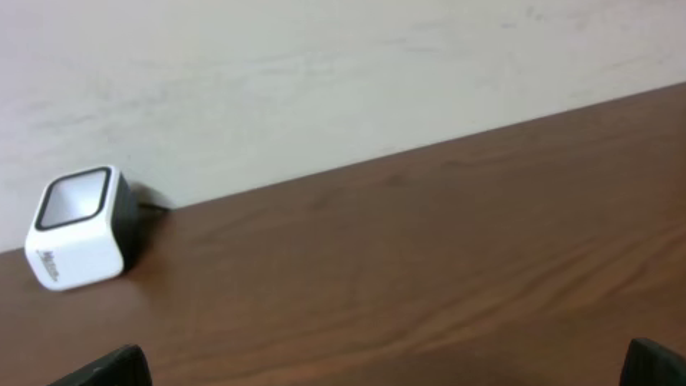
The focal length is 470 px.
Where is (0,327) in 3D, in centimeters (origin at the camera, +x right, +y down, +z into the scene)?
(-33.1, 13.2, 46.9)

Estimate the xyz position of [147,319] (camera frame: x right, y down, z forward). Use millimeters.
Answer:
(-173, 113, 421)

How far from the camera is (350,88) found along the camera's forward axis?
1.849ft

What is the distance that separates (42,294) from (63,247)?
7.4cm

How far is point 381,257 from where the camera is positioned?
416 mm

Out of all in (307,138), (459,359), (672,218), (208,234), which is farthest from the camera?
(307,138)

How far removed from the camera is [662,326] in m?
0.277

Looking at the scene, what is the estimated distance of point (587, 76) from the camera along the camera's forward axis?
577 mm

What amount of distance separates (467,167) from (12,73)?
50.6 centimetres

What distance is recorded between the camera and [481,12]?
0.536 m

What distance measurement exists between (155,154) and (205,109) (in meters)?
0.085

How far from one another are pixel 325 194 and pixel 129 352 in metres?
0.464

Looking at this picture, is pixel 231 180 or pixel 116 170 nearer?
pixel 116 170

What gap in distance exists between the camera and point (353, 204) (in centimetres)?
51.5

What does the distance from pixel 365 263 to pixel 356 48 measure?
26.3 centimetres

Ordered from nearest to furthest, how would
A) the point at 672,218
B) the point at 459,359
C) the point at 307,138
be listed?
the point at 459,359 < the point at 672,218 < the point at 307,138

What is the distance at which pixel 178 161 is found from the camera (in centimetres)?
58.7

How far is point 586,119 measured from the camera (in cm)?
56.3

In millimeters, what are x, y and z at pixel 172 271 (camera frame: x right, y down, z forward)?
(-171, 81, 482)

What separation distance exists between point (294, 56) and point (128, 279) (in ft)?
0.983

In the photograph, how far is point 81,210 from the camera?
0.504 meters

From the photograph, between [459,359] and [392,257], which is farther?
[392,257]

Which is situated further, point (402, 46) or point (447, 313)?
point (402, 46)
